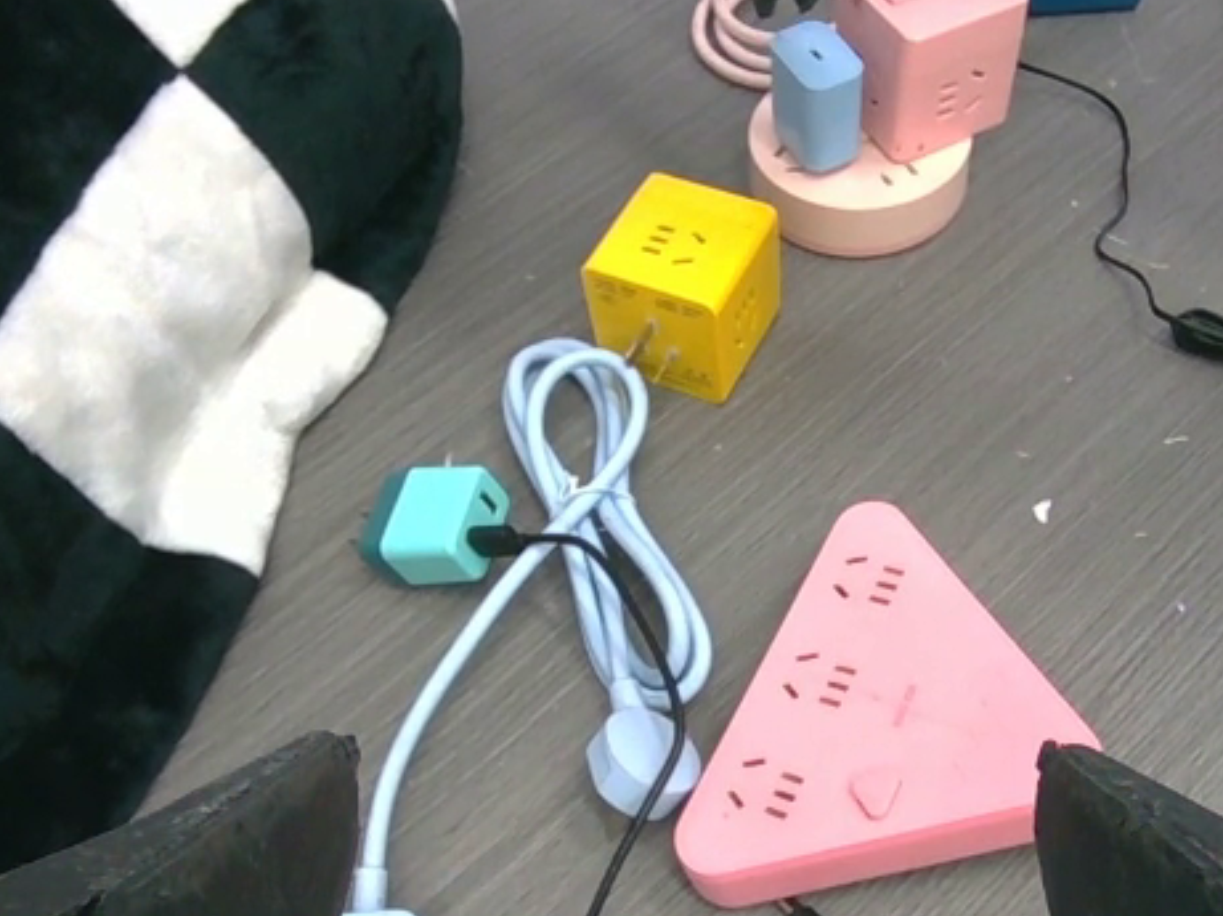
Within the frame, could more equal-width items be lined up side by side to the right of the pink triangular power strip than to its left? no
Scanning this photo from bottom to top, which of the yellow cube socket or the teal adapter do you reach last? the yellow cube socket
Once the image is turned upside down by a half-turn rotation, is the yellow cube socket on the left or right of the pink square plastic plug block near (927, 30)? right
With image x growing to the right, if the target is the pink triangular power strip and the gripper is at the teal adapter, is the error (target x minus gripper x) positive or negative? positive
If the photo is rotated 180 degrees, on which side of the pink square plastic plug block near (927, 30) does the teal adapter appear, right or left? right
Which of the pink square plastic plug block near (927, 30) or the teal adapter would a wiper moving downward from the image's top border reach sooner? the pink square plastic plug block
